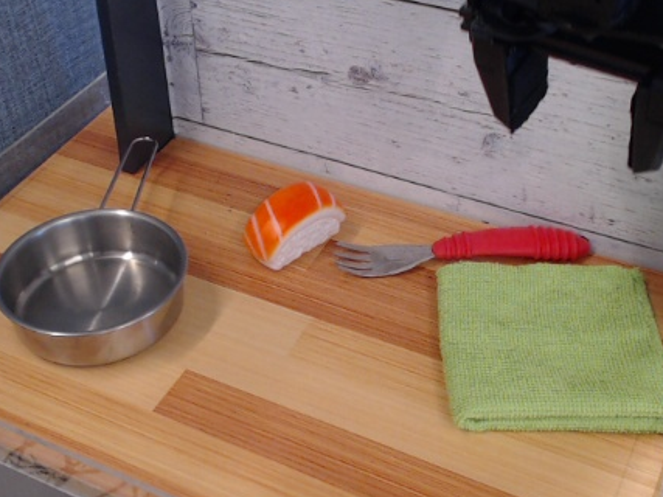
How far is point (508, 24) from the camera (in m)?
0.34
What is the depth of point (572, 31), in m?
0.31
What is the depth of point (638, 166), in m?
0.35
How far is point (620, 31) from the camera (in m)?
0.30
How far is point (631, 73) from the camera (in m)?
0.32
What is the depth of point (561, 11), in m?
0.31
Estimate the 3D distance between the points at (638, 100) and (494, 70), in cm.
5.7
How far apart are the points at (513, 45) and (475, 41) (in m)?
0.01
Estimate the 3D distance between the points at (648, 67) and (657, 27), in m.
0.02
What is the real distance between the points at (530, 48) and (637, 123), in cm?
4.9
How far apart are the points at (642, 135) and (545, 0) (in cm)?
5.9
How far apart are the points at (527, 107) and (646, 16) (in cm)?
7.8
